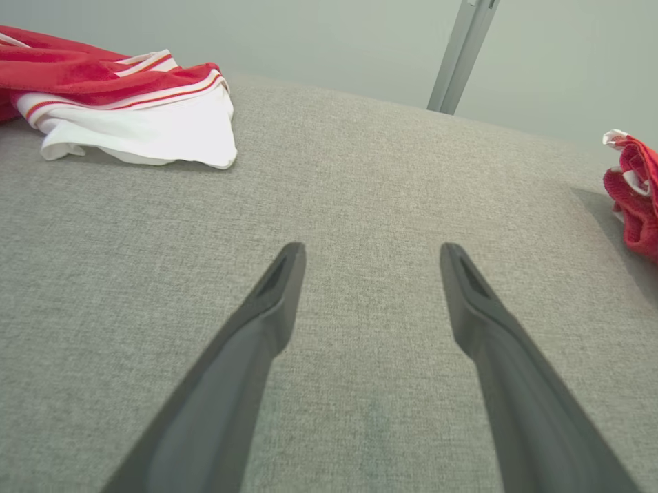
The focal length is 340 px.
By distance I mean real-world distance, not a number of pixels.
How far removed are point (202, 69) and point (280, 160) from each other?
11.6cm

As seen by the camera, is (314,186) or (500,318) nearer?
(500,318)

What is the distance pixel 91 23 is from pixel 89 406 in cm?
68.3

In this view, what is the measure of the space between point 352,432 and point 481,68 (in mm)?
666

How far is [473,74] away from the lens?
598 mm

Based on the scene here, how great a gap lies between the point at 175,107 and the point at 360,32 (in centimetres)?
42.7

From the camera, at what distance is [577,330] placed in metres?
0.181

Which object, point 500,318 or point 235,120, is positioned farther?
point 235,120

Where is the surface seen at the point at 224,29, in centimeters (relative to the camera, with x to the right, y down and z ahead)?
(-17.5, -36.4, 56.5)

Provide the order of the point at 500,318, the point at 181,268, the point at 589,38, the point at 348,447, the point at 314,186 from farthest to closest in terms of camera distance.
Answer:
the point at 589,38
the point at 314,186
the point at 181,268
the point at 348,447
the point at 500,318

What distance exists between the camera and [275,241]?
0.642ft

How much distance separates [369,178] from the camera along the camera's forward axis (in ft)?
0.820

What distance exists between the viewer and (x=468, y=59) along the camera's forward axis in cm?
56.9

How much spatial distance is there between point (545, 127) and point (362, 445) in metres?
0.758

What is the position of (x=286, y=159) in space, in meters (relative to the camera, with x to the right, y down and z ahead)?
(-0.031, -0.064, 0.250)

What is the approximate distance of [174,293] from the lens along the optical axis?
16.7 centimetres

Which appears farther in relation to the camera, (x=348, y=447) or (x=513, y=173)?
(x=513, y=173)

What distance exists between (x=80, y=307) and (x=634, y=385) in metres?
0.277

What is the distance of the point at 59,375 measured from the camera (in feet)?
0.455

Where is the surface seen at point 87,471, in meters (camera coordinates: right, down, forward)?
(-0.084, 0.078, 0.122)

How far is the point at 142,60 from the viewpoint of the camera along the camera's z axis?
300 millimetres

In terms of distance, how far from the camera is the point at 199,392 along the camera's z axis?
0.214 ft

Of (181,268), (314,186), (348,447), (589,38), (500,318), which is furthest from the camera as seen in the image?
(589,38)
